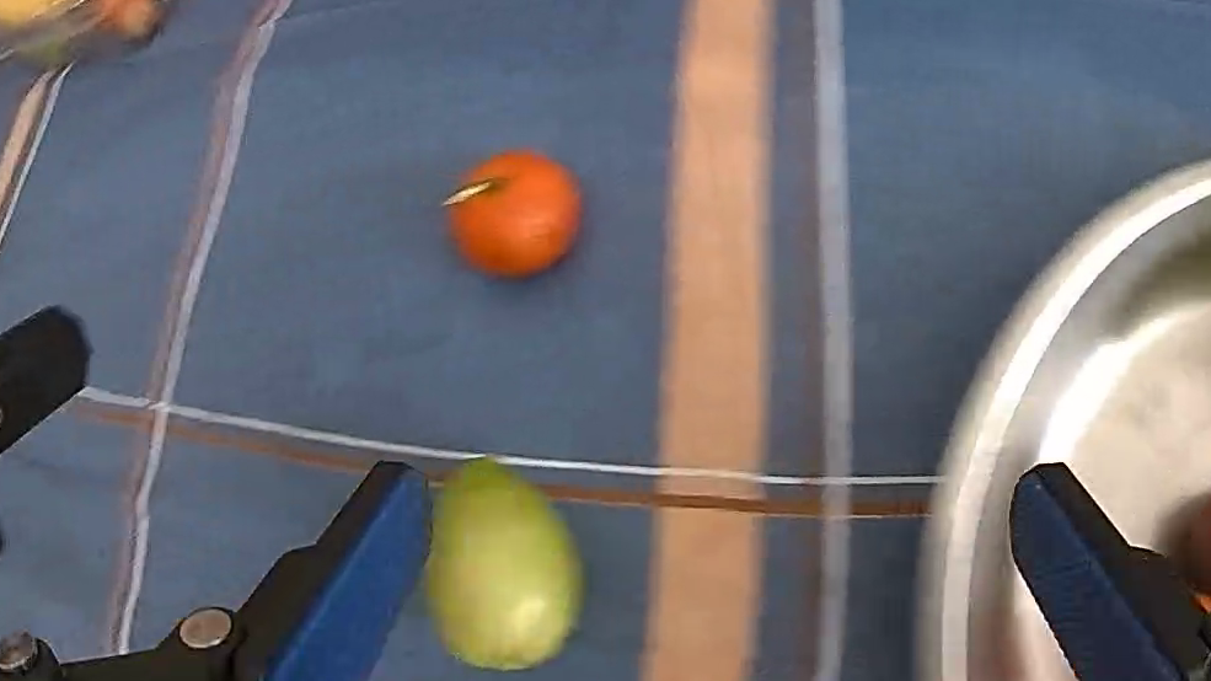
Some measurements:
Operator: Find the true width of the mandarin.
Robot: about 40mm
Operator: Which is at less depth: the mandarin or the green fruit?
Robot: the green fruit
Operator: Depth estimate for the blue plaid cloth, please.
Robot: about 240mm
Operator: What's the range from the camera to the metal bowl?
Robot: about 153mm
